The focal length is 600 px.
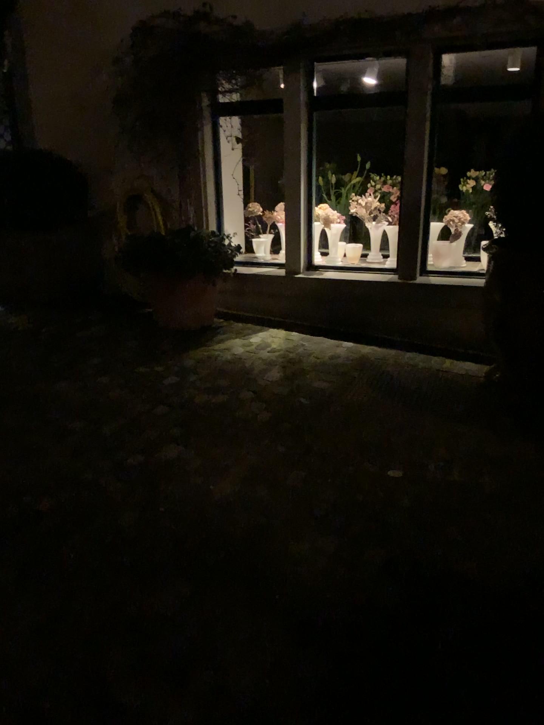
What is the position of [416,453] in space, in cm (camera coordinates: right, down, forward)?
(65, 44, 267)

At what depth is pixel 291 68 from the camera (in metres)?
3.91

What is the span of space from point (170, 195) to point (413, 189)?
1.80 metres

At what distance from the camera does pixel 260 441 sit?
2.71 metres

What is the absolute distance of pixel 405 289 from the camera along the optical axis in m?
4.05

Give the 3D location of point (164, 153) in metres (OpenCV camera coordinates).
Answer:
(-0.76, -1.43, 4.27)

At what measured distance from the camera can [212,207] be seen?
448 cm

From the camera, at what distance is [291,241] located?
4.32 metres

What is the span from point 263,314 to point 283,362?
86 centimetres

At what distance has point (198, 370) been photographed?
3488 millimetres

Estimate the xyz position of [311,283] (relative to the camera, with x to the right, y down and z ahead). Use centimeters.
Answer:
(29, -51, 430)

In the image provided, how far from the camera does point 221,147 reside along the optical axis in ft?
13.0

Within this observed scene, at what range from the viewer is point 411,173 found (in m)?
3.86

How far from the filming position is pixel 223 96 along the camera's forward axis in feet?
12.8
